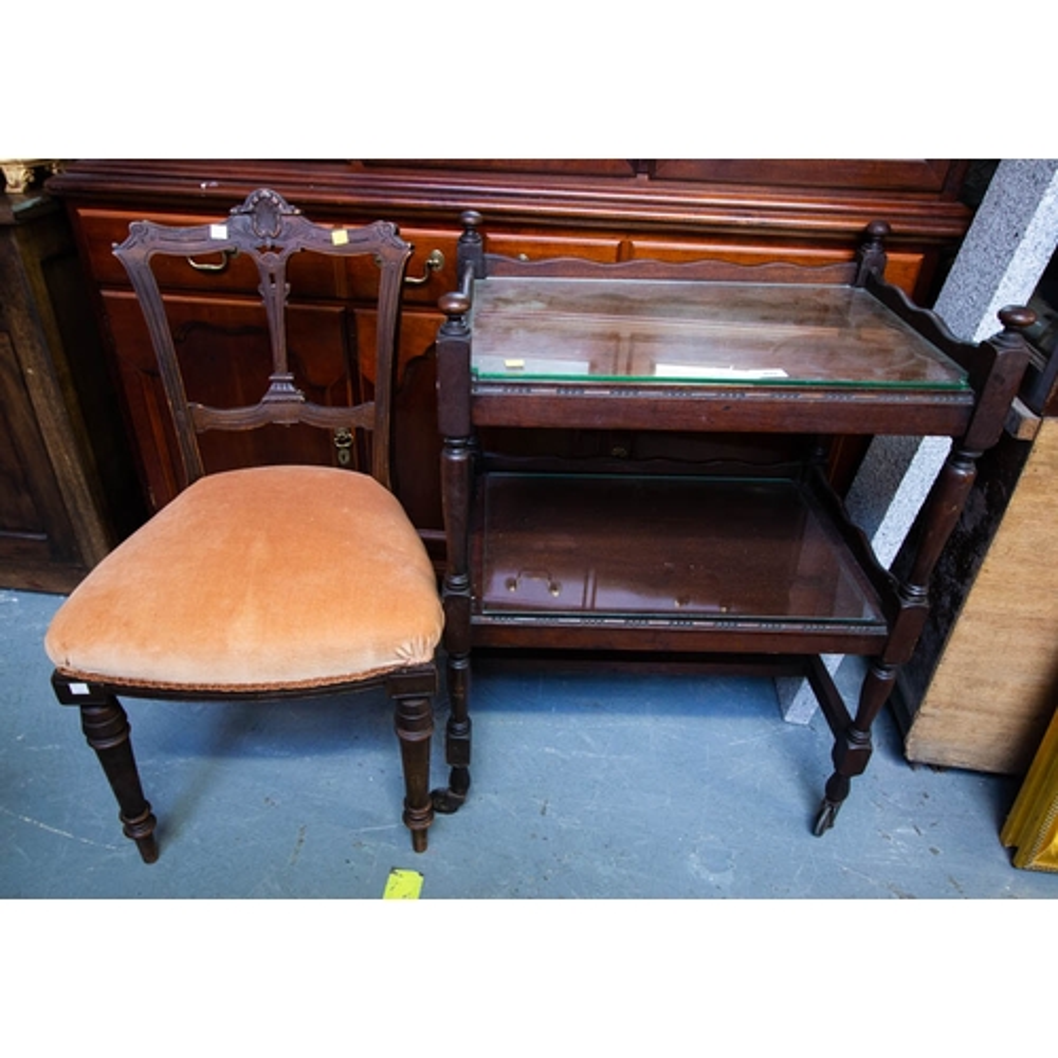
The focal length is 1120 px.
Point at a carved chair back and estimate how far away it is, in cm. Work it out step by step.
Location: (271, 259)
Endpoints: (138, 221), (390, 424)
Apparent size = sqrt((390 - 138)**2 + (424 - 221)**2) = 324 px
Physical size ~ 42.7 cm
Distance = focal length * physical size / apparent size = 1120 * 42.7 / 324 = 147.6 cm
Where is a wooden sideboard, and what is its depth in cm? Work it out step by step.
Location: (428, 223)
Endpoints: (98, 318), (955, 197)
Apparent size = sqrt((955 - 98)**2 + (318 - 197)**2) = 865 px
Physical size ~ 125.3 cm
Distance = focal length * physical size / apparent size = 1120 * 125.3 / 865 = 162.2 cm
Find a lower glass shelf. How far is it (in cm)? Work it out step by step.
Location: (665, 551)
Endpoints: (479, 538), (860, 568)
Apparent size = sqrt((860 - 479)**2 + (568 - 538)**2) = 382 px
Physical size ~ 54.3 cm
Distance = focal length * physical size / apparent size = 1120 * 54.3 / 382 = 159.2 cm
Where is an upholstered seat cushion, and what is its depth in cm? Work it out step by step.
Location: (257, 589)
Endpoints: (53, 623), (430, 563)
Apparent size = sqrt((430 - 53)**2 + (623 - 563)**2) = 382 px
Physical size ~ 46.2 cm
Distance = focal length * physical size / apparent size = 1120 * 46.2 / 382 = 135.5 cm
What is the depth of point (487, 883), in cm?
151.8
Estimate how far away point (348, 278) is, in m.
1.671
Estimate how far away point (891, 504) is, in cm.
159.7
